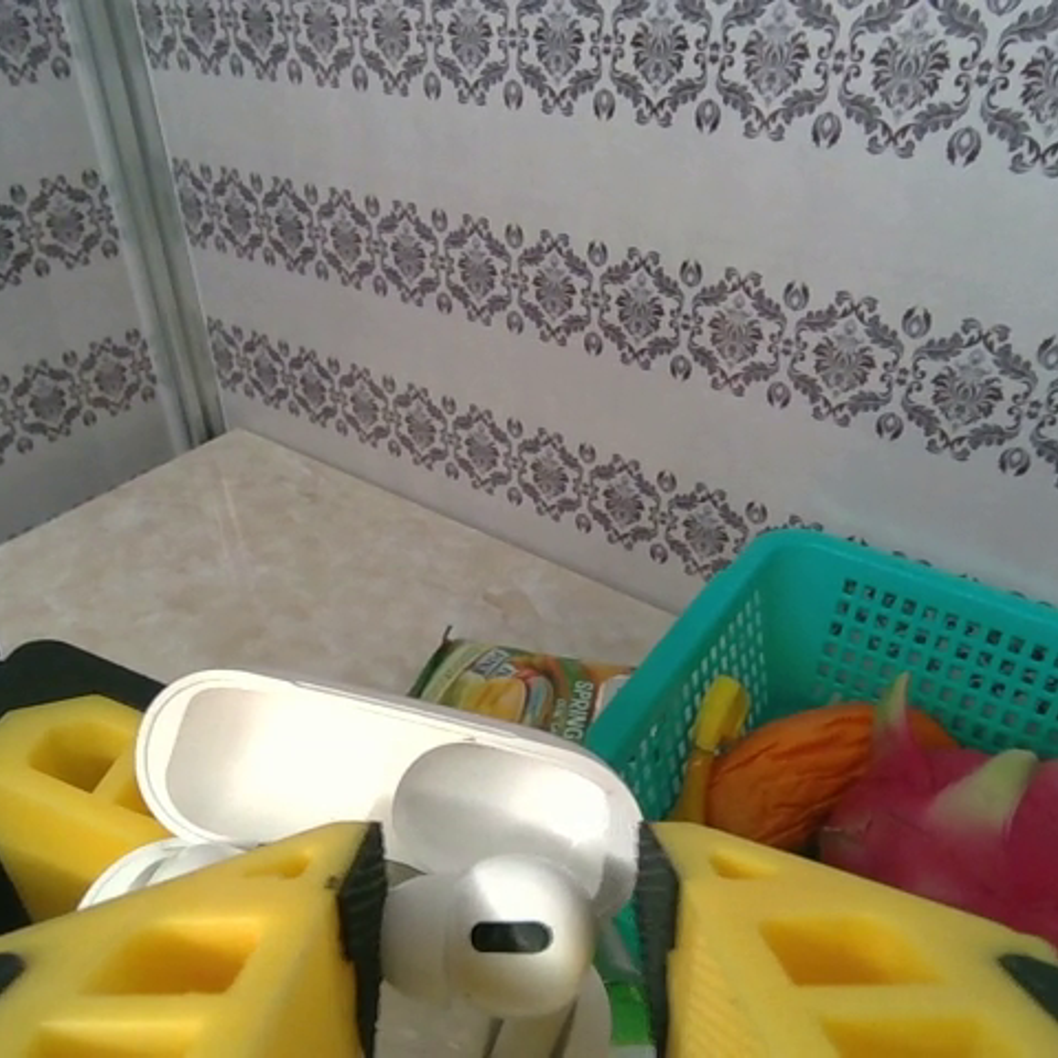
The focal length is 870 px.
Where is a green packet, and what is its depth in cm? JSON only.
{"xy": [547, 693], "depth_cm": 49.5}
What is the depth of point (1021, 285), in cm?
37.8
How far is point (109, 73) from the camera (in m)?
0.65
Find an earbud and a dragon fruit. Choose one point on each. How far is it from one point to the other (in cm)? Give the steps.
Earbud: at (494, 935), depth ≈ 8.6 cm
Dragon fruit: at (975, 832), depth ≈ 32.7 cm
Gap in the image plane ≈ 19.3 cm
Depth gap = 32.7 - 8.6 = 24.1 cm
Straight-line distance = sqrt(gap in the image plane^2 + depth gap^2) = sqrt(19.3^2 + 24.1^2) = 30.9 cm
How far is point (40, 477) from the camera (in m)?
0.74
